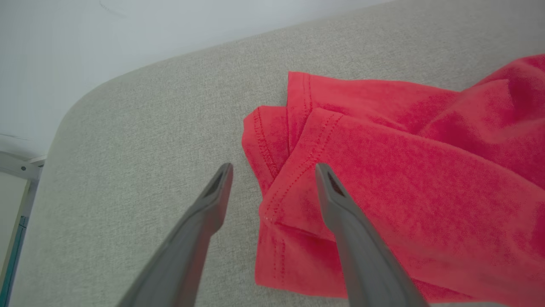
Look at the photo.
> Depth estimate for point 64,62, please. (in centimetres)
37 cm
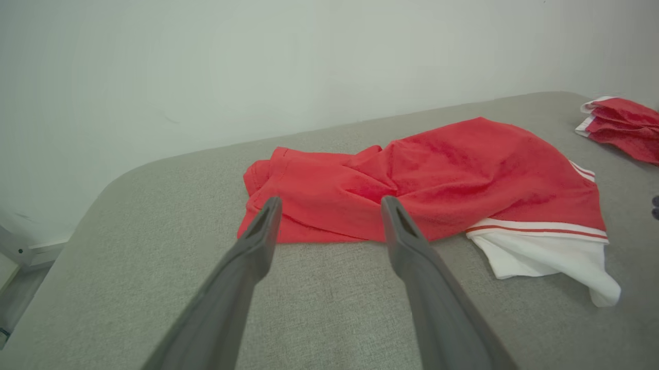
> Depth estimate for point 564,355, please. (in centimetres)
19 cm
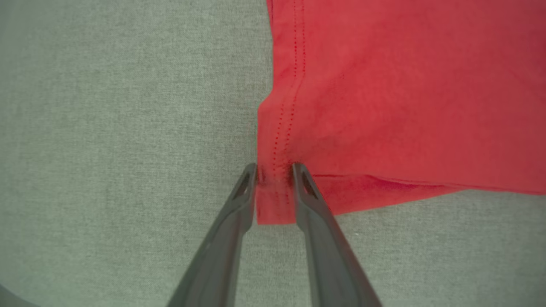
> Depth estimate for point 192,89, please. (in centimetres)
12 cm
